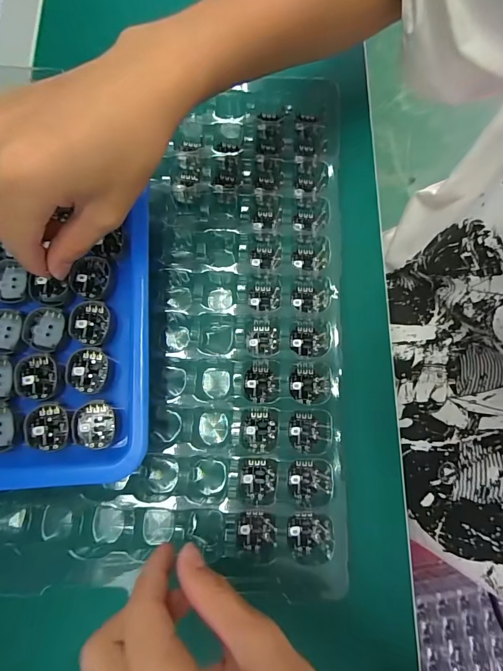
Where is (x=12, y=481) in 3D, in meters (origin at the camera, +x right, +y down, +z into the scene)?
(-0.131, 0.080, 0.203)

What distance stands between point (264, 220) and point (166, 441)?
0.18 meters

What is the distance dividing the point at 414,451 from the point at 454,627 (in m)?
0.41

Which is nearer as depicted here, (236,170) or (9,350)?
(9,350)

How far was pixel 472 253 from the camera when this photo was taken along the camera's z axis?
0.25 meters

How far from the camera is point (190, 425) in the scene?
244mm

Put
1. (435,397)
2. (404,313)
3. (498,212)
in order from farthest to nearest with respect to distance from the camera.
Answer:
(404,313) → (435,397) → (498,212)

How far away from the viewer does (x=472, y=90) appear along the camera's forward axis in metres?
0.29

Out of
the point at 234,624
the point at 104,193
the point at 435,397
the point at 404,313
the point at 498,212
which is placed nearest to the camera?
the point at 234,624

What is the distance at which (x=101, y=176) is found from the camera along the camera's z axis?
0.564 feet

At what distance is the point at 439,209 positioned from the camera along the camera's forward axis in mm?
332

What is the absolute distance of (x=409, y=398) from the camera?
1.022ft

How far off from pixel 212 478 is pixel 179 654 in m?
0.12

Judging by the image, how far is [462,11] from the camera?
22.9 cm

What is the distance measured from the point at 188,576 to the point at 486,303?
0.810 feet

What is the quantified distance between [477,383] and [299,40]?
0.27 meters

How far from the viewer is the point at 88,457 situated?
21.3cm

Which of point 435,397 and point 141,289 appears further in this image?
point 435,397

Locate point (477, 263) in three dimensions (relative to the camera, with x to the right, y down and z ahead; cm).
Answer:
(15.6, -5.0, 25.5)

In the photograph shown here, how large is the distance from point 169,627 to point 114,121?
0.21m

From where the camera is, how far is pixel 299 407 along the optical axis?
0.26 meters

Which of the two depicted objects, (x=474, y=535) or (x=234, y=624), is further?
(x=474, y=535)

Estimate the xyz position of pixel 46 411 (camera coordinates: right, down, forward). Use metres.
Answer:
(-0.124, 0.046, 0.223)
